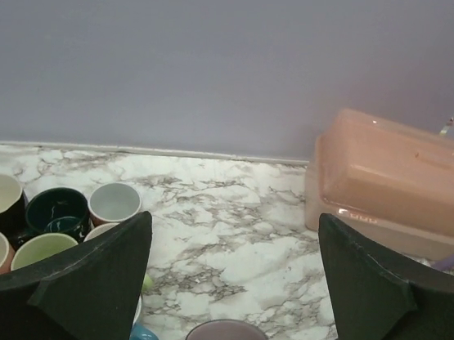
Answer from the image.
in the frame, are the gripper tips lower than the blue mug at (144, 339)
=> No.
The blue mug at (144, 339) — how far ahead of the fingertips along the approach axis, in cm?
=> 2.6 centimeters more.
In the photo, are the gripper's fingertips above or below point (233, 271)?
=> The gripper's fingertips appear above point (233, 271) in the photo.
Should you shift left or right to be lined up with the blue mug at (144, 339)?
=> My answer: left.
